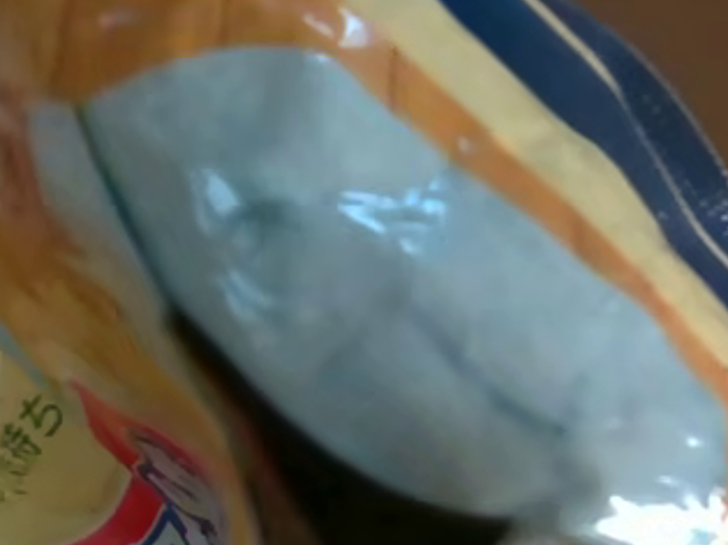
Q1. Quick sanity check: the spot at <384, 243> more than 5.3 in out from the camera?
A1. Nope.

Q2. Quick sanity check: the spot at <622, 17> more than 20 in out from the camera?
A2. Yep.

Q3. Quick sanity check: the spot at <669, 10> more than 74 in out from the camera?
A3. Nope.

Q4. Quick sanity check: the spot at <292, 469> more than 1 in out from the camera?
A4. Yep.

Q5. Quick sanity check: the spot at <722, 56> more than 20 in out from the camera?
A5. Yep.

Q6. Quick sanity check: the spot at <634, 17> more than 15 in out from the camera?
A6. Yep.

